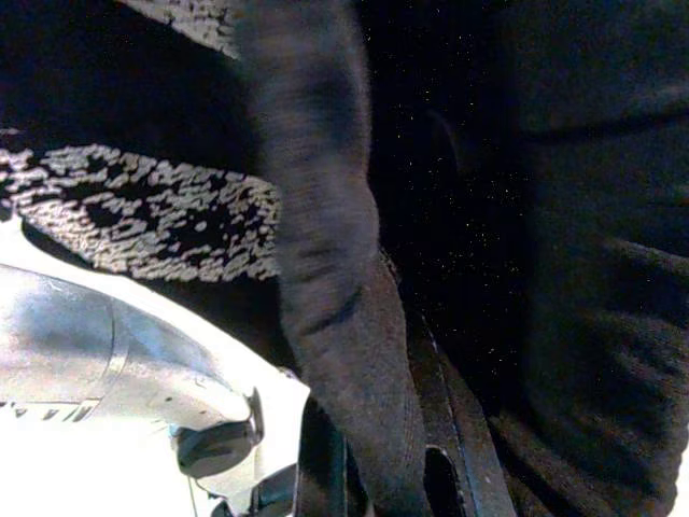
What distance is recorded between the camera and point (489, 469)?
67 millimetres

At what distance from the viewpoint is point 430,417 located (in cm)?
6.8

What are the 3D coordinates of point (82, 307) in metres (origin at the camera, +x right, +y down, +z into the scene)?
(-0.167, 0.035, 0.280)

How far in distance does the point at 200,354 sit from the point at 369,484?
33.2cm

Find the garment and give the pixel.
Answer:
(335, 324)

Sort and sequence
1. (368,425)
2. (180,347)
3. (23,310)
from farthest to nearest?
1. (180,347)
2. (23,310)
3. (368,425)

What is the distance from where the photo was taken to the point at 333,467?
63mm

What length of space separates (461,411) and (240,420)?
367 mm

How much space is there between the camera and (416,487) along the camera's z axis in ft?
0.202

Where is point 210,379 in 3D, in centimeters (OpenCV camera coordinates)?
(-10.8, 10.3, 35.8)

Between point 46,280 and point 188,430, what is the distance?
7.09 inches

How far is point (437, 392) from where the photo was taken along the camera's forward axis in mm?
70

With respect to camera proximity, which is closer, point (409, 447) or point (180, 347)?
point (409, 447)

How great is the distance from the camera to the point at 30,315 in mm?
251

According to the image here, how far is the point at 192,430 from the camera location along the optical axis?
0.378 metres

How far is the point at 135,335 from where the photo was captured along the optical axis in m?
0.304

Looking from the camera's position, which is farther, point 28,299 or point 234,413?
point 234,413
